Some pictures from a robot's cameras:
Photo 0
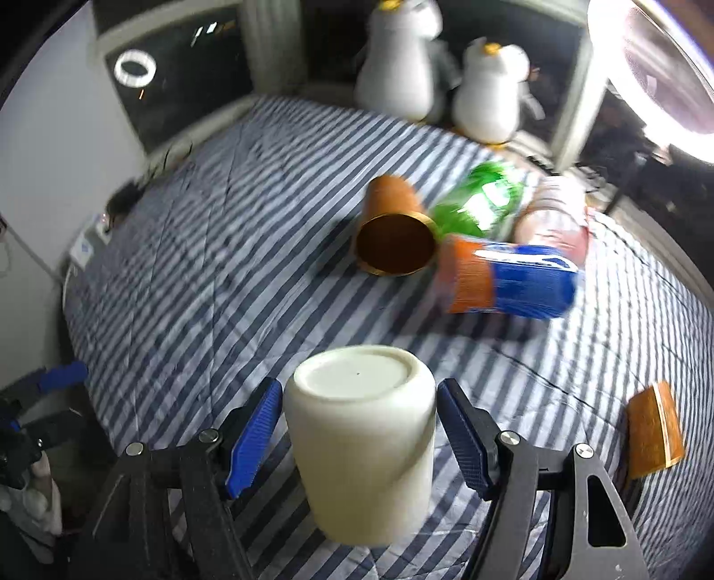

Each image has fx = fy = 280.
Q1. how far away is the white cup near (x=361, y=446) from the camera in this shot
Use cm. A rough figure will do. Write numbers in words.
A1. nine centimetres

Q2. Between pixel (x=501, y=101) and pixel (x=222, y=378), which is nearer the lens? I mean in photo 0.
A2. pixel (x=222, y=378)

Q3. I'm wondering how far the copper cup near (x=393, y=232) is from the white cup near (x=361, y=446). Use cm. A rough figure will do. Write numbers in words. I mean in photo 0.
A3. nineteen centimetres

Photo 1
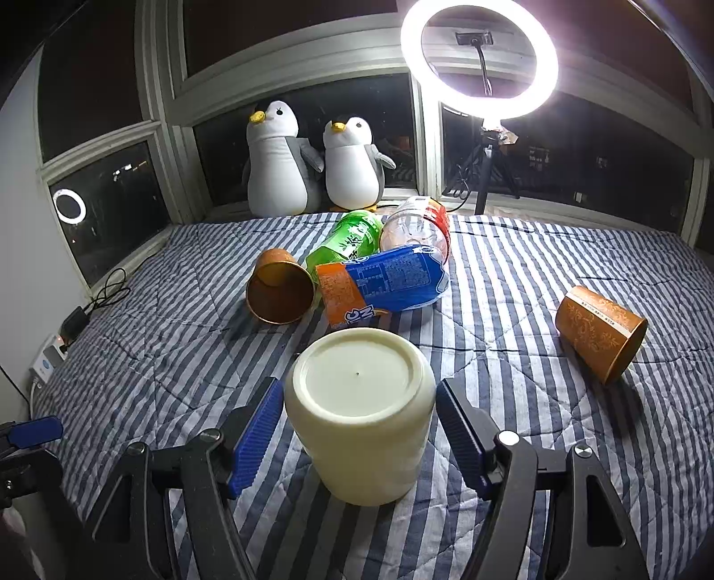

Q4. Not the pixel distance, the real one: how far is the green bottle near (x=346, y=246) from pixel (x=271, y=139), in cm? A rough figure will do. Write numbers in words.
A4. thirty-seven centimetres

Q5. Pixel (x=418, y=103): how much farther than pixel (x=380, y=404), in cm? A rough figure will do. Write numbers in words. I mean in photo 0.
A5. twenty-nine centimetres

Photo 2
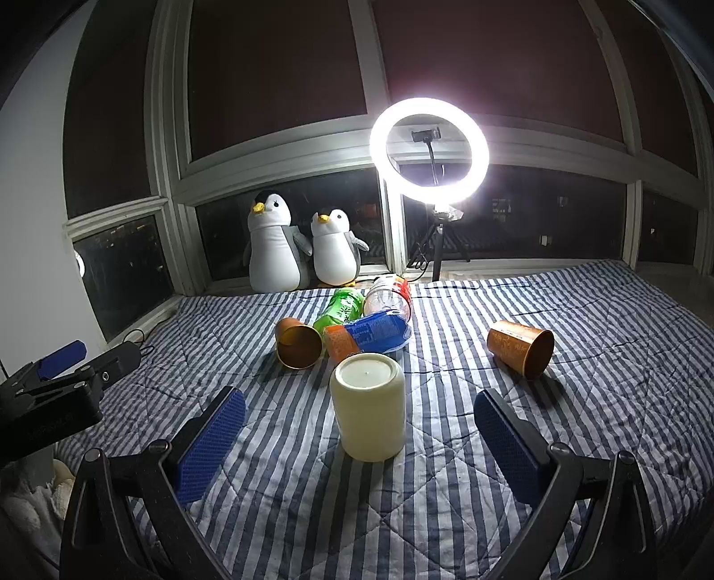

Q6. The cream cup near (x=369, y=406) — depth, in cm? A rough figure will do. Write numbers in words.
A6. twenty-three centimetres

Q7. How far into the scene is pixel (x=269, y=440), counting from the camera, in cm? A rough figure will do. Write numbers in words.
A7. twenty-nine centimetres

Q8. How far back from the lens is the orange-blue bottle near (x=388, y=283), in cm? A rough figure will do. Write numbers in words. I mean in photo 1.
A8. twenty-five centimetres

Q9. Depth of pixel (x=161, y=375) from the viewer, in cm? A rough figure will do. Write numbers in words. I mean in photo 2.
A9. forty-three centimetres

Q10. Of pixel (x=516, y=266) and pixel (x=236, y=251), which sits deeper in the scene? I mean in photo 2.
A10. pixel (x=236, y=251)

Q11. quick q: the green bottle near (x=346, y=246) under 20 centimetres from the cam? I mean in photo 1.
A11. nope

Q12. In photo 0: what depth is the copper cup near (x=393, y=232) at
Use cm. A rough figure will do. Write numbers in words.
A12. twenty-four centimetres

